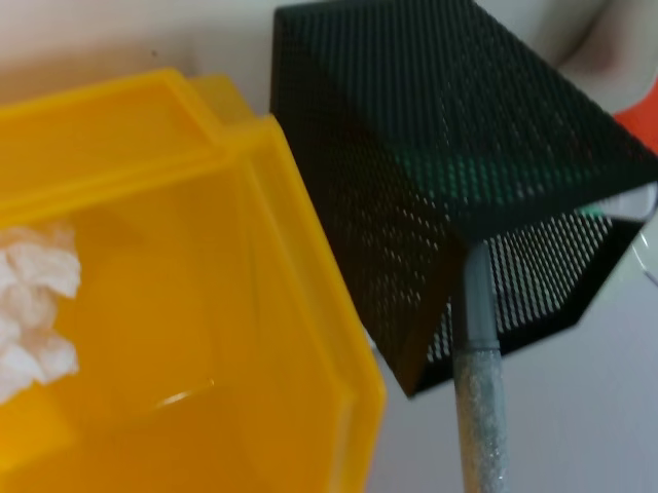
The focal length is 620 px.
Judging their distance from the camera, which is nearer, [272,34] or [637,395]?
[272,34]

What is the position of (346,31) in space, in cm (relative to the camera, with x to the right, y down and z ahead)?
(0.3, -6.8, 19.7)

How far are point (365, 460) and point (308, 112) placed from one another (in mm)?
106

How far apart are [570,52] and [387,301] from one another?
0.175m

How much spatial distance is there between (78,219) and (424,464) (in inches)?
9.39

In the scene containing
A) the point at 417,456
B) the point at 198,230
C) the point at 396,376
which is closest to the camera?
the point at 396,376

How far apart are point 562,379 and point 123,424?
0.262m

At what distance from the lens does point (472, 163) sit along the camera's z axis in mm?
160

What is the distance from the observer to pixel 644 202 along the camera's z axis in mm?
171

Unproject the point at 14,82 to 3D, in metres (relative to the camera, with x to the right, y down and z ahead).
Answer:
(-0.091, -0.047, 0.179)

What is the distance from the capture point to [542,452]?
36.4cm

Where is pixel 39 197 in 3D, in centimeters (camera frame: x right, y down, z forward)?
(-6.5, -1.1, 13.8)

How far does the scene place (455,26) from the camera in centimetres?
20.6

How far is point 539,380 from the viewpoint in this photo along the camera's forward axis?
39.4cm

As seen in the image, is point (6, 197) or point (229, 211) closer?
point (6, 197)

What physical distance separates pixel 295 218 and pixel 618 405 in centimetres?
31.6

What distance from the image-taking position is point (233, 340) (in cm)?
25.8

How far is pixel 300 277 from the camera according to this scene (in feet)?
0.493

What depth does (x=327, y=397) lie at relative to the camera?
0.504 feet

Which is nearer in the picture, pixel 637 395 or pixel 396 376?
pixel 396 376

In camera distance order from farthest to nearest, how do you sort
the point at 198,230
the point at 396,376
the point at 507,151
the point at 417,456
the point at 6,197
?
the point at 417,456, the point at 198,230, the point at 396,376, the point at 507,151, the point at 6,197

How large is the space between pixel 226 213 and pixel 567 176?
0.313 feet

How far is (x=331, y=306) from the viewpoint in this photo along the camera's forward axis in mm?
149
